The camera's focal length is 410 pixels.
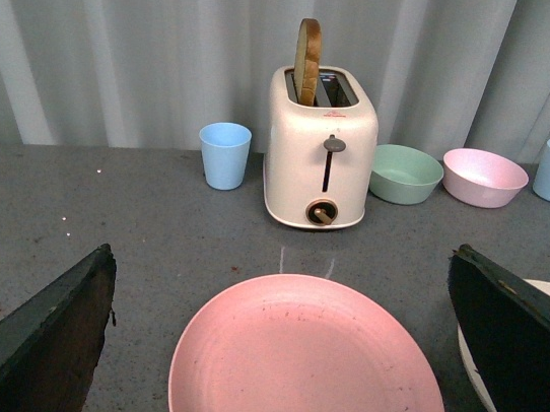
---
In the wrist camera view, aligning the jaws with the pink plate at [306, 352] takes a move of 5.2 cm to the right and 27.9 cm down.
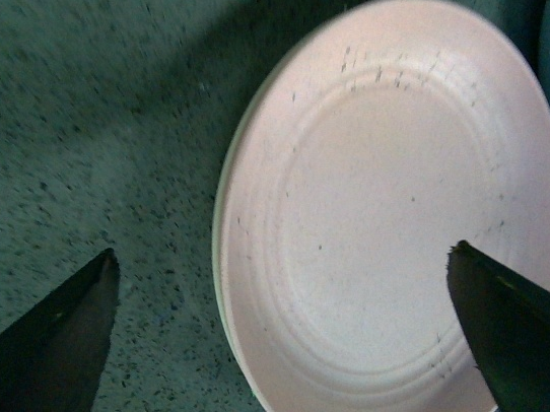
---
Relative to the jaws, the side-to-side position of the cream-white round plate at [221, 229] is 1.7 cm to the left.
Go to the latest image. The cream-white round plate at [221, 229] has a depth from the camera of 15.4 cm.
